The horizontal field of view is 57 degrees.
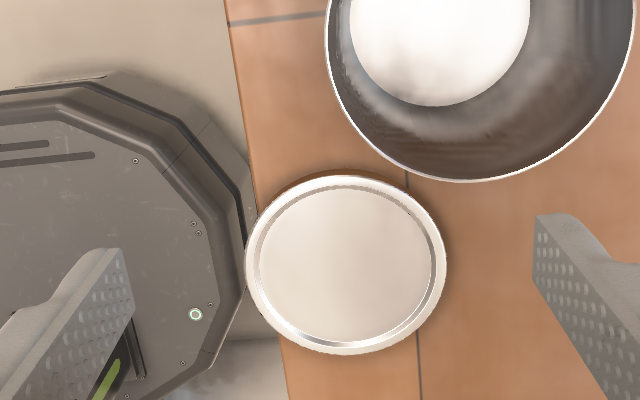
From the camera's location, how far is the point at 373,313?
28.5cm

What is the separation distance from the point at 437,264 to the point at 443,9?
0.111 m

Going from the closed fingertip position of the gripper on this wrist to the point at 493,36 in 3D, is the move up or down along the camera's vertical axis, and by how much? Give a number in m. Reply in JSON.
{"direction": "up", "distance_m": 0.084}

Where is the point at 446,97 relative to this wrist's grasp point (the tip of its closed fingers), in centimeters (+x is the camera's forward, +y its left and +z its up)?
(8.8, -5.1, 6.1)

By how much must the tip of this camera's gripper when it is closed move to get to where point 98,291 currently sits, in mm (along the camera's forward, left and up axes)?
(-20, 56, -5)

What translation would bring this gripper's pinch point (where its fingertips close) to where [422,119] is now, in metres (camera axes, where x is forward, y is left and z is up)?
(0.073, -0.039, 0.049)

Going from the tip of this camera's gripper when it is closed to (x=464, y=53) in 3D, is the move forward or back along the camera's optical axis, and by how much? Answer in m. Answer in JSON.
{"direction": "forward", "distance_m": 0.082}

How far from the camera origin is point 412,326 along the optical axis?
11.20 inches

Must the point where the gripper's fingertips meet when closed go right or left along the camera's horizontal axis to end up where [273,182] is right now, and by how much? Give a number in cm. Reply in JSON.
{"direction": "left", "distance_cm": 2.3}

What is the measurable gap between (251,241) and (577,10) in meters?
0.161

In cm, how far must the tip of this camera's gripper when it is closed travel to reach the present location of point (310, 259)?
11.4

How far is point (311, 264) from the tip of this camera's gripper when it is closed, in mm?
115

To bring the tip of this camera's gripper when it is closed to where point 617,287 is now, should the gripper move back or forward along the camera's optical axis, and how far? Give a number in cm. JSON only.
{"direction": "back", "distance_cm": 4.4}

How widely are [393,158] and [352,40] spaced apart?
0.262 feet

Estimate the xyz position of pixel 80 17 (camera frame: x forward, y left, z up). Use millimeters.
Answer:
(978, 394, 301)

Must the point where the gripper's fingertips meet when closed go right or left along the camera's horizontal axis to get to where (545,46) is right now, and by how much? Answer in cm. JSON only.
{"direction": "right", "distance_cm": 8.2}

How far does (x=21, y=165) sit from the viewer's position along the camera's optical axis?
31.34 inches

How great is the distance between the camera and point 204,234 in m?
0.824

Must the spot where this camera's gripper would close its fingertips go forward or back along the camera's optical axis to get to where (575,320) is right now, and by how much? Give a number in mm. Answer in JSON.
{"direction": "back", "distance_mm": 31}

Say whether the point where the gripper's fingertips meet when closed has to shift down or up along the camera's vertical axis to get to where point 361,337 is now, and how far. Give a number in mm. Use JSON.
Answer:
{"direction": "down", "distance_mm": 50}
